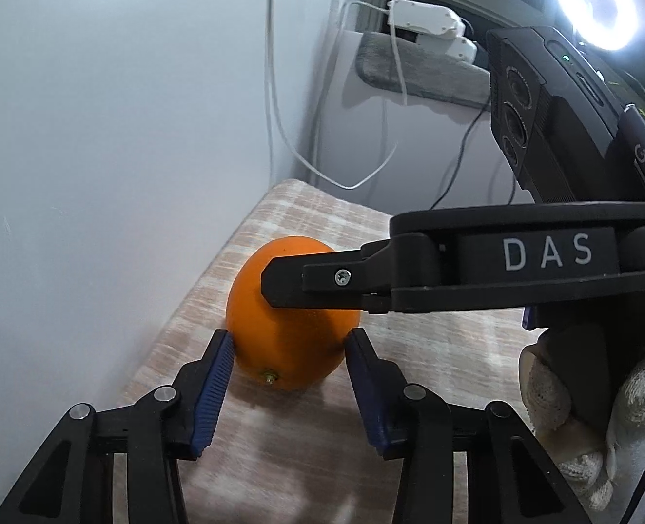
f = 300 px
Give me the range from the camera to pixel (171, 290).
15.8 centimetres.
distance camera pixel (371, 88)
38.2 centimetres.
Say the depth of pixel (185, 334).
15.8 centimetres.
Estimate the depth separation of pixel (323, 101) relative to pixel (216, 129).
25.2 centimetres.
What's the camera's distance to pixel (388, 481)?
11.5 centimetres.
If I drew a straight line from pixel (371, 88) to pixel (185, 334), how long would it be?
40.1 centimetres.
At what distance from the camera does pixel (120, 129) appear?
8.2 centimetres.
